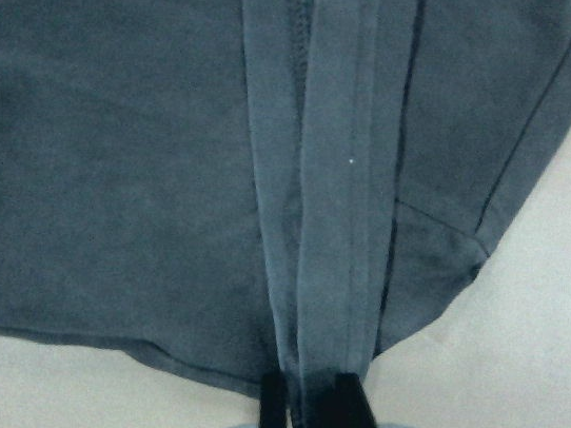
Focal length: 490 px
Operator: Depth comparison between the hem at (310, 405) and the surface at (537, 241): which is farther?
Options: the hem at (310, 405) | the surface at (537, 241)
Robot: the surface at (537, 241)
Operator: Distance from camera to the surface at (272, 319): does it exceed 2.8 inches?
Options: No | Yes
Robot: Yes
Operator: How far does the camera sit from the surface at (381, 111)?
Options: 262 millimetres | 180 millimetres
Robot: 180 millimetres
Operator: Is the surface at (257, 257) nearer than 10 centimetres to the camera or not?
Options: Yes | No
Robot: No
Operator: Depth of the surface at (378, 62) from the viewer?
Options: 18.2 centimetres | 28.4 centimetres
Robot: 18.2 centimetres
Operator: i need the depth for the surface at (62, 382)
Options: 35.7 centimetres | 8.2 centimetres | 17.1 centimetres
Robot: 17.1 centimetres
